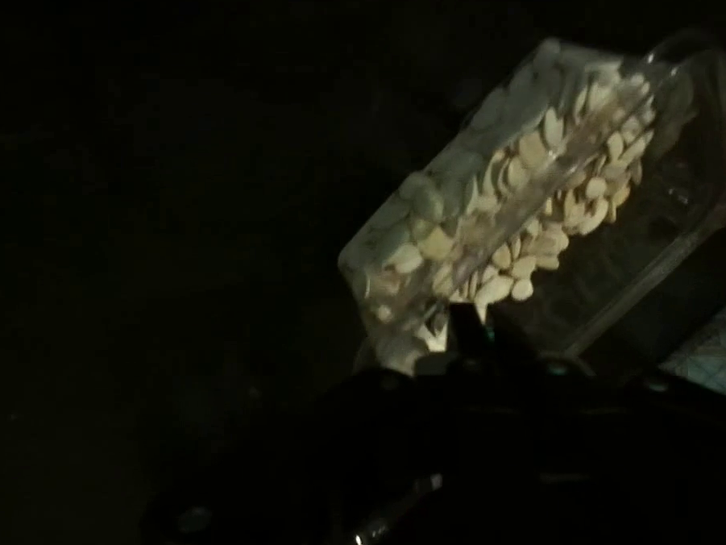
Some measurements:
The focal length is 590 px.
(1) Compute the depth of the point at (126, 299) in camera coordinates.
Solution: The camera is 23 cm from the point at (126, 299).
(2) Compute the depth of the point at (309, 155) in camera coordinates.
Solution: The camera is 23 cm from the point at (309, 155).
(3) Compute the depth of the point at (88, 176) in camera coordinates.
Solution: The camera is 20 cm from the point at (88, 176).
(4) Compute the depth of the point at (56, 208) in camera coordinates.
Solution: The camera is 20 cm from the point at (56, 208).
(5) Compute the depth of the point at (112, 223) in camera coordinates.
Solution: The camera is 21 cm from the point at (112, 223).
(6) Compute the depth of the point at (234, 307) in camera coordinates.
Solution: The camera is 26 cm from the point at (234, 307).
